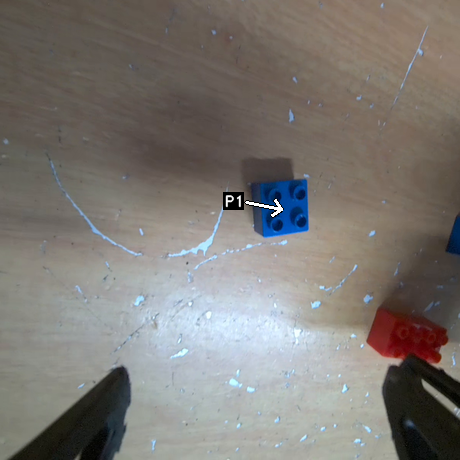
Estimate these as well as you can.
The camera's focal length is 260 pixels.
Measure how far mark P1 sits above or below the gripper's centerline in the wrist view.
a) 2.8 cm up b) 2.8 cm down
a) 2.8 cm up
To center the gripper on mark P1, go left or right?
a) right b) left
a) right
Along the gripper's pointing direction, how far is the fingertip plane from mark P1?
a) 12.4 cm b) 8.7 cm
b) 8.7 cm
